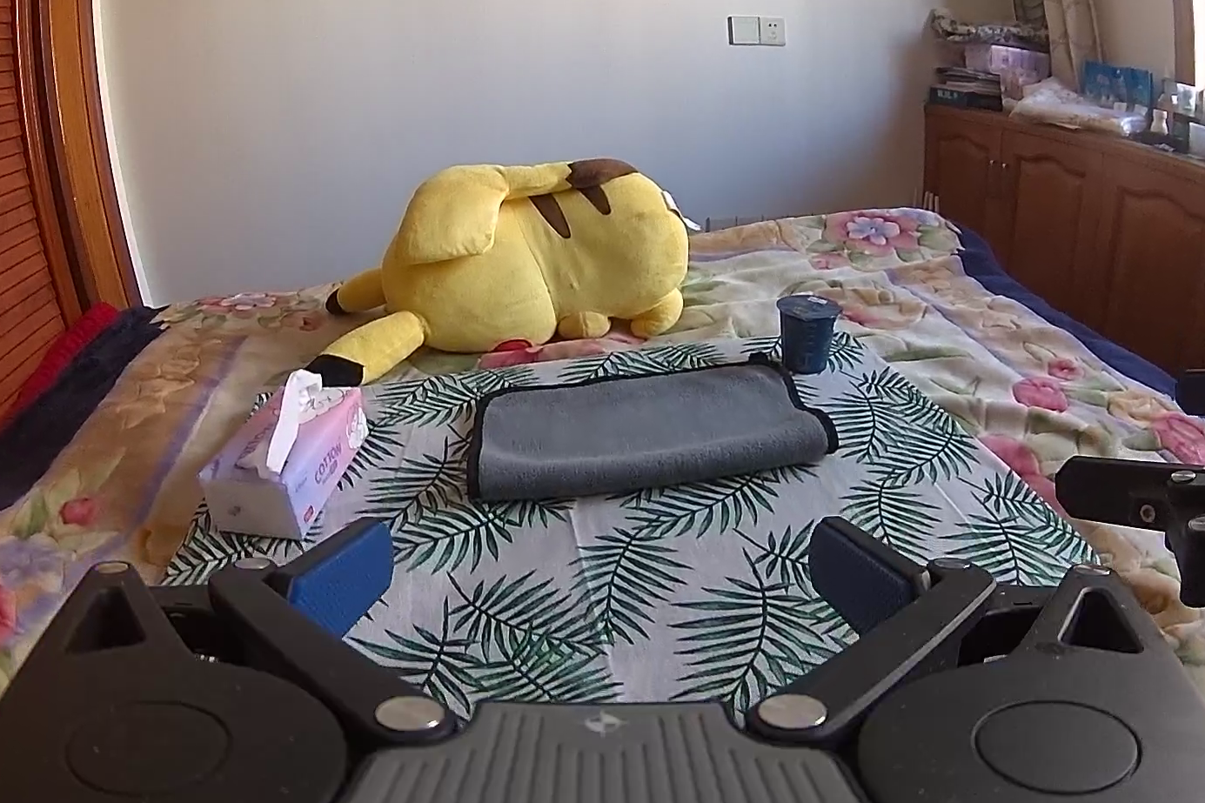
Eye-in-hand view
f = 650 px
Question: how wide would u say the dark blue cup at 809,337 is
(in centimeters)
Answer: ~5.7 cm

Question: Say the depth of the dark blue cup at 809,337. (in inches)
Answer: ~24.7 in

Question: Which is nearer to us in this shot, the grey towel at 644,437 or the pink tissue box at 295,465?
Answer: The pink tissue box

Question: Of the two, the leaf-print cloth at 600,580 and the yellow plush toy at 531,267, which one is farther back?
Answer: The yellow plush toy

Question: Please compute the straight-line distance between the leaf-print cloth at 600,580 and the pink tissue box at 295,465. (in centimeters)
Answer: ~23.9 cm

